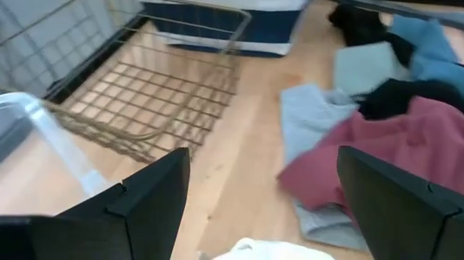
[request] What forward advance puts the fingertips level with the maroon cloth at (429, 141)?
[reply] 0.114 metres
[request] What forward advance puts the fingertips level with the grey cloth at (315, 108)?
[reply] 0.258 metres
[request] The maroon cloth at (429, 141), left or right of the fingertips, and how much?
[reply] right 0.152 metres
[request] Left/right offset of the grey cloth at (315, 108) with respect to the end effector?
[reply] right 0.096 metres
